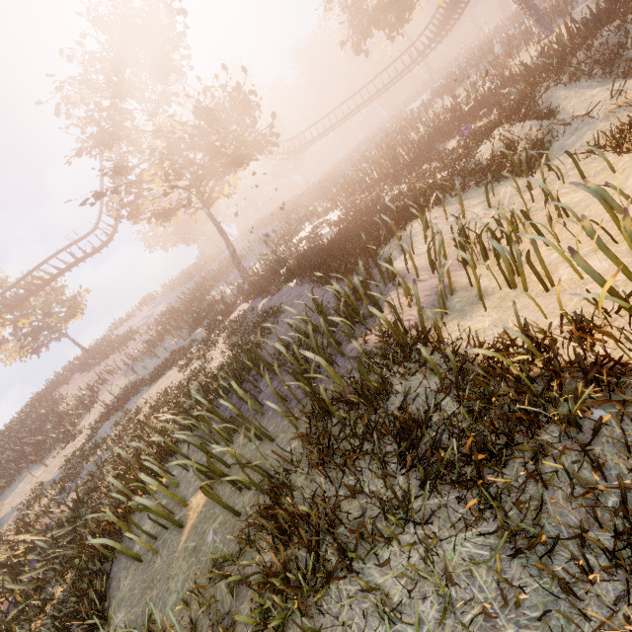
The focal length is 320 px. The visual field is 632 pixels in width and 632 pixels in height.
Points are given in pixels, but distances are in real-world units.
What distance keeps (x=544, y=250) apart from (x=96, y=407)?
26430 mm

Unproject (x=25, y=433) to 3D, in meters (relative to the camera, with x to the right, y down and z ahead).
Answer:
(-23.93, 9.63, 26.00)

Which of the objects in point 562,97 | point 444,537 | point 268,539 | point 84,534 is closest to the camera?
point 444,537

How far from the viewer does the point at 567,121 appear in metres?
9.42

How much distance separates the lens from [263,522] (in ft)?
11.2

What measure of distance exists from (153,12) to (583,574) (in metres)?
25.1

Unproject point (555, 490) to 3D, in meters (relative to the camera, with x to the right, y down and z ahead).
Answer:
(2.07, 1.51, 2.73)

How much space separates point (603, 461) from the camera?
8.05ft

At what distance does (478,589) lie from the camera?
2.50 metres

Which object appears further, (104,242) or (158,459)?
(104,242)

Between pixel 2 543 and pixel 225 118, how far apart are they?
69.4 ft

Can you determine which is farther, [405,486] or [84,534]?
[84,534]

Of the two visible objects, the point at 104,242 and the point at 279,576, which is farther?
the point at 104,242

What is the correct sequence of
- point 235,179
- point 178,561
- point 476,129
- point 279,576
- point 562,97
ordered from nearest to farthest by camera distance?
1. point 279,576
2. point 178,561
3. point 562,97
4. point 476,129
5. point 235,179

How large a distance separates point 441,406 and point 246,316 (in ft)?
42.4

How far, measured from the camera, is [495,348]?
3838 millimetres

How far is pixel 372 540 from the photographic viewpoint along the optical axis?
9.88 ft

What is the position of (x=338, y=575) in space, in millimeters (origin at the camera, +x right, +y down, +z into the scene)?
(207, 2419, 2949)

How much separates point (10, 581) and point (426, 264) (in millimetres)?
12670

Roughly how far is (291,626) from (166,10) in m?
24.7

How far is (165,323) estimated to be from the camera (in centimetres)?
2702

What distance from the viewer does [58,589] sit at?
679 centimetres

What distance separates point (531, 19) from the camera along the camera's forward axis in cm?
1972
